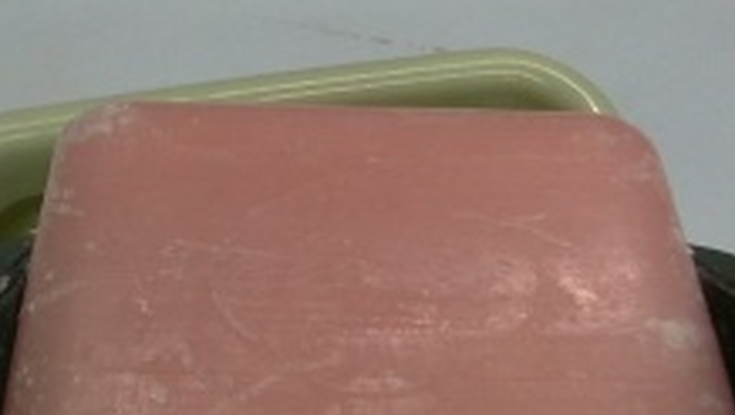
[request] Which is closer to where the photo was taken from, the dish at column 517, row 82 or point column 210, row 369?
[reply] point column 210, row 369
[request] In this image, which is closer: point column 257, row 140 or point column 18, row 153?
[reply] point column 257, row 140
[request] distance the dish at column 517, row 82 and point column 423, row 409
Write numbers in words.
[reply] seventy-nine millimetres
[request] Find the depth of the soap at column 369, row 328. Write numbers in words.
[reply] seventy-three millimetres
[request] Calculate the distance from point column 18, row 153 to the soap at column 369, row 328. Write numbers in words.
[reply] seventy-two millimetres
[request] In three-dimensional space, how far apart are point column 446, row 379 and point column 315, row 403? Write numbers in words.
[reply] thirteen millimetres
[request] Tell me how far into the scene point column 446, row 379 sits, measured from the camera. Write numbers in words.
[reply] seventy-two millimetres
